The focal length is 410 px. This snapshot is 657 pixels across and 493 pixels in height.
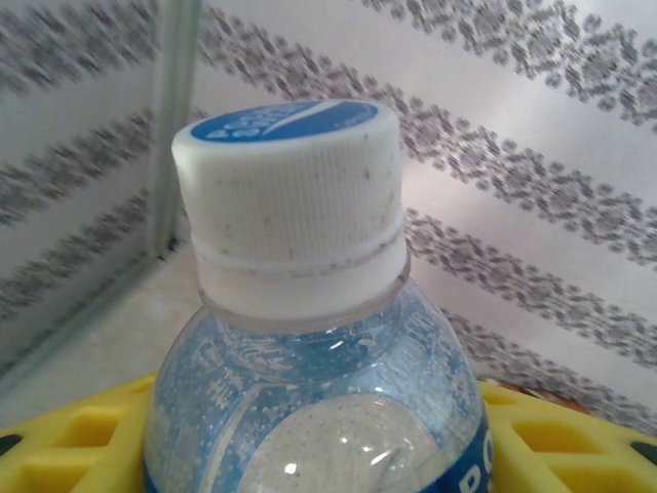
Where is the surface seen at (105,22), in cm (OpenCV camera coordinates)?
(-22.0, -23.2, 40.6)

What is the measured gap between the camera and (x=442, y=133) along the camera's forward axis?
486mm

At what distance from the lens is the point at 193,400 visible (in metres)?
0.070

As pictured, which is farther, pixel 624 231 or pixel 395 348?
pixel 624 231

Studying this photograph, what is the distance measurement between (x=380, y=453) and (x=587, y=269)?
56.6 cm

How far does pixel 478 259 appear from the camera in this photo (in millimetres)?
562

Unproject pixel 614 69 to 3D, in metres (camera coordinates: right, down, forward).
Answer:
(0.293, -0.180, 0.399)

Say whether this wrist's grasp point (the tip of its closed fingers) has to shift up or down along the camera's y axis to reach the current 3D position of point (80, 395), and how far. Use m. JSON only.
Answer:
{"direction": "down", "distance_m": 0.139}

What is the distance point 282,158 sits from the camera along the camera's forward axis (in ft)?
0.212

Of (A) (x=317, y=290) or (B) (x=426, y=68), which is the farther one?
(B) (x=426, y=68)

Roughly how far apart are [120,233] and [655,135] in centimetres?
69.1

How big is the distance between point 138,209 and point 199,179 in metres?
0.623

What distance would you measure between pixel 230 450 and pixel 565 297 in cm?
60.1

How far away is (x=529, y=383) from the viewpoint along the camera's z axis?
0.653 meters

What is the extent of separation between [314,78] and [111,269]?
430mm

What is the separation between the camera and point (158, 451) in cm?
6.5

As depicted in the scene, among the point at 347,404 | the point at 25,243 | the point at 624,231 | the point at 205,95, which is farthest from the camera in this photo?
the point at 205,95

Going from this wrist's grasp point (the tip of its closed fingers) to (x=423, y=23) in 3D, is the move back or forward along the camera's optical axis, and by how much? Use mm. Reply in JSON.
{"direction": "forward", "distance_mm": 337}

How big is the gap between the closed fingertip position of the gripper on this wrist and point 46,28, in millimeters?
424

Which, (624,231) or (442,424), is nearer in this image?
(442,424)

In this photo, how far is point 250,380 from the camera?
7.0 cm

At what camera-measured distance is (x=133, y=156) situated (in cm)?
55.6

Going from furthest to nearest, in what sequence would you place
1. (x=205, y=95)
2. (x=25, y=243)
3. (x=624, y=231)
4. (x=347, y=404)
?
1. (x=205, y=95)
2. (x=624, y=231)
3. (x=25, y=243)
4. (x=347, y=404)

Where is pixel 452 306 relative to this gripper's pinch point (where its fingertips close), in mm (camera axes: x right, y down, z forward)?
(200, 53, 526)

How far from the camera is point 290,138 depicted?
67 mm

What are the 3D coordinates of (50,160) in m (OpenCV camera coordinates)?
(-0.288, -0.095, 0.425)

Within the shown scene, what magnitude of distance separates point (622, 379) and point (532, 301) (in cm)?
19.0
